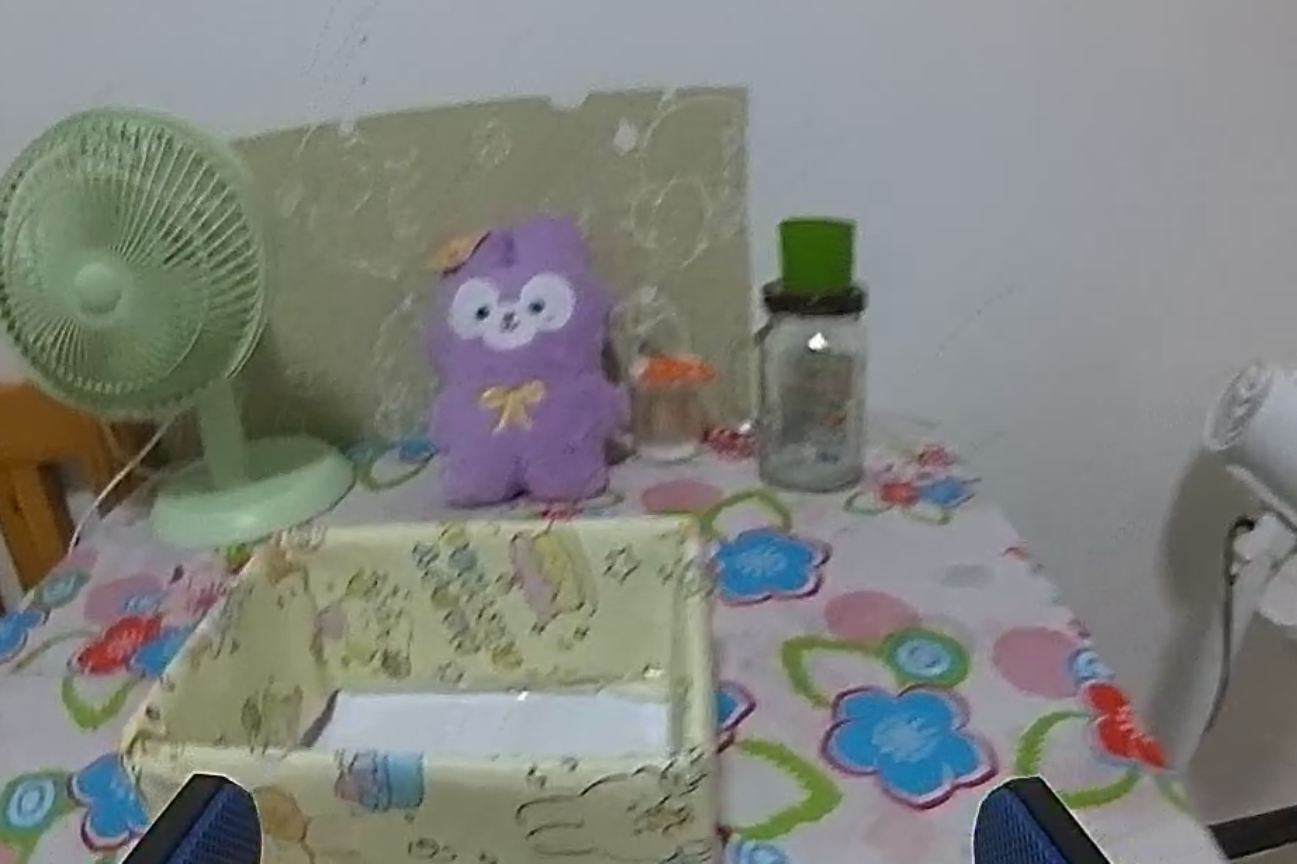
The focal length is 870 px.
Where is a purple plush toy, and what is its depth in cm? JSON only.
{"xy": [522, 360], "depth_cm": 59.1}
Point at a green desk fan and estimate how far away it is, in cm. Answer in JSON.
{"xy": [130, 307], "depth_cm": 46.2}
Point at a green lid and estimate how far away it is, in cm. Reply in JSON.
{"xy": [818, 256], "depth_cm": 53.3}
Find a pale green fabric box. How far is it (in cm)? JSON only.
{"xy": [453, 700], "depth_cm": 39.8}
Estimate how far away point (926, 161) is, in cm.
61.8
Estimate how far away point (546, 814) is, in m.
0.241
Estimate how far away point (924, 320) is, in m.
0.678
